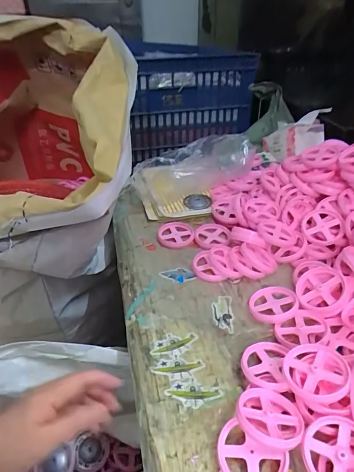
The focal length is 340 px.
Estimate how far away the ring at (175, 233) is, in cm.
60.3
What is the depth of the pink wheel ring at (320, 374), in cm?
34.8
